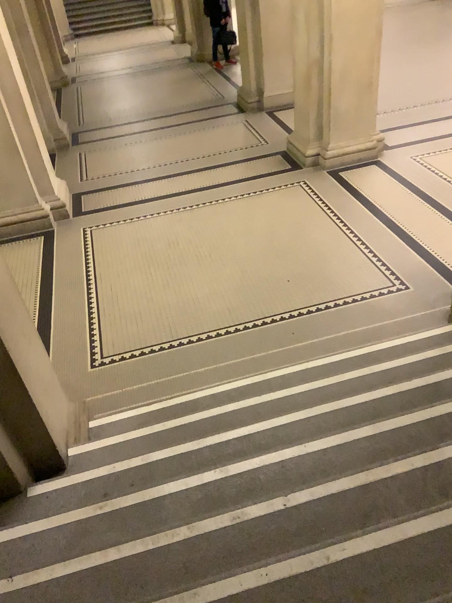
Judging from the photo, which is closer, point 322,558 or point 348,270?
point 322,558

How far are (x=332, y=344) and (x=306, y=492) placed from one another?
74.1 inches

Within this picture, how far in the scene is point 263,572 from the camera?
1622 mm

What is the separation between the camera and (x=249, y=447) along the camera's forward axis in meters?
2.57

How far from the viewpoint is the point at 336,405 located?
2805 millimetres

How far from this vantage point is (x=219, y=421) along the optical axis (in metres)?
2.92

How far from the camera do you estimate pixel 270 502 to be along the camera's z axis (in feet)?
6.67

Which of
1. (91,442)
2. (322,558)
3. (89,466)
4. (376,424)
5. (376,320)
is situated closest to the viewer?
(322,558)

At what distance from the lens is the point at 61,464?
2744 mm

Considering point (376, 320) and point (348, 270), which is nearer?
point (376, 320)

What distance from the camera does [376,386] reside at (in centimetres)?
293

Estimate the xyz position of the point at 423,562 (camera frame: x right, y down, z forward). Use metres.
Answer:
(0.64, 0.86, 1.60)

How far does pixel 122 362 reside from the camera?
3936 mm

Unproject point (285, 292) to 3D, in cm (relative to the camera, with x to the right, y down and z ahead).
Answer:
(53, -3, 442)

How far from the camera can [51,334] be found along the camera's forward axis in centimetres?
432

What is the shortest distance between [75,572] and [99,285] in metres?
3.23

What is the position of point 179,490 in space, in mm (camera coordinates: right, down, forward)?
(-211, 892, 2279)

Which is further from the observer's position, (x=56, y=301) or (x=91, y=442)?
(x=56, y=301)

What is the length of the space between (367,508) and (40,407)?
162cm

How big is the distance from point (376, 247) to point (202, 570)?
3.64 m

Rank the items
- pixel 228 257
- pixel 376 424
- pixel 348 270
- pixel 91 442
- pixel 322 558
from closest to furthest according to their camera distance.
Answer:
1. pixel 322 558
2. pixel 376 424
3. pixel 91 442
4. pixel 348 270
5. pixel 228 257

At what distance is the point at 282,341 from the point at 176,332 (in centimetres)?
89

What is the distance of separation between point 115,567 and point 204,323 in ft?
8.16
